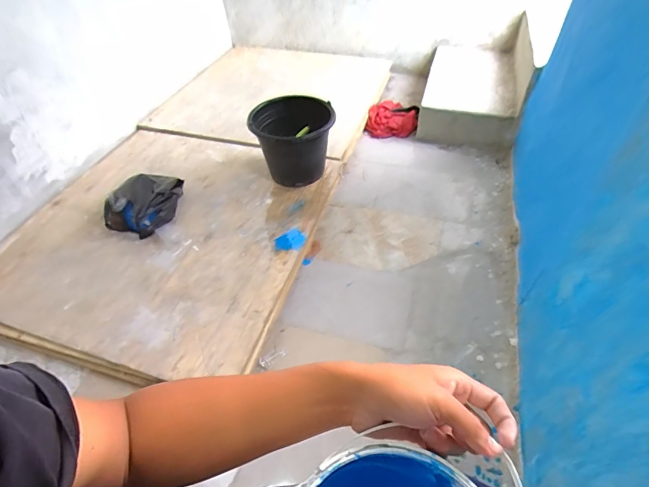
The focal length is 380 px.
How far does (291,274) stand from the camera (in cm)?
127.8

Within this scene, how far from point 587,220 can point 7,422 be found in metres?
1.024

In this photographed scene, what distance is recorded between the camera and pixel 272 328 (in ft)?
3.906

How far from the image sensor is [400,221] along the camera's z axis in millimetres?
1520

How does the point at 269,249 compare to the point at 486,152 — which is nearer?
the point at 269,249

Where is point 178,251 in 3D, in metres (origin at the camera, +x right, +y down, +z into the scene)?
(-0.517, 0.030, 1.338)

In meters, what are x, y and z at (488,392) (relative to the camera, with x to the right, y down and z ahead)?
(0.151, 0.137, 0.348)

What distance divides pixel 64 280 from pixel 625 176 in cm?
154.2

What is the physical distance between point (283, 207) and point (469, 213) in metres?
0.745

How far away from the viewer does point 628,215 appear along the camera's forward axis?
0.685 m

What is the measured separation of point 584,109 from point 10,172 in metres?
1.805

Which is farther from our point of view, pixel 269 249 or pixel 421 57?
pixel 421 57

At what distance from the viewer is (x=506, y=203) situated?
1553mm

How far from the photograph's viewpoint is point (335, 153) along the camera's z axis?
66.35 inches

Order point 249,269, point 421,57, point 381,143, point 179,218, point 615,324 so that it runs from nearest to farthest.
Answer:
point 615,324 < point 249,269 < point 179,218 < point 381,143 < point 421,57

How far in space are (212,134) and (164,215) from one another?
667 millimetres

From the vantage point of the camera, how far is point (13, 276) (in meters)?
1.289

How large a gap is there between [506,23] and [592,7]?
3.728 feet

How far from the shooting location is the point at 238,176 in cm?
164.9

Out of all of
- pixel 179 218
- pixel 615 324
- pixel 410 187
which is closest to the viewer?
pixel 615 324

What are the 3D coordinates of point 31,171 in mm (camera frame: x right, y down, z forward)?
(-1127, -276, 1456)

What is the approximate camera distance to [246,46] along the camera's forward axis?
2.586 m

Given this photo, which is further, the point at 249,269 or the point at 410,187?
the point at 410,187
